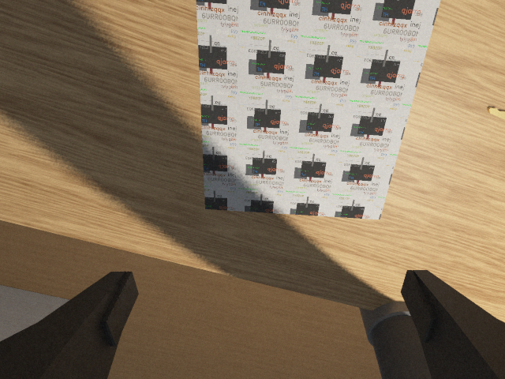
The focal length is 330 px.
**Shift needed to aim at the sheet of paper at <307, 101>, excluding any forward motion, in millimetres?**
36 mm right and 1 mm up

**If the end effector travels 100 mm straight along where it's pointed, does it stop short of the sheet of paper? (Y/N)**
Y

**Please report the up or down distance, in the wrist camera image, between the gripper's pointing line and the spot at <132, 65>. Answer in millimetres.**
35 mm up

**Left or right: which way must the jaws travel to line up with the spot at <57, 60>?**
left

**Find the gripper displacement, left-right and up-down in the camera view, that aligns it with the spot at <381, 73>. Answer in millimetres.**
106 mm right and 27 mm up

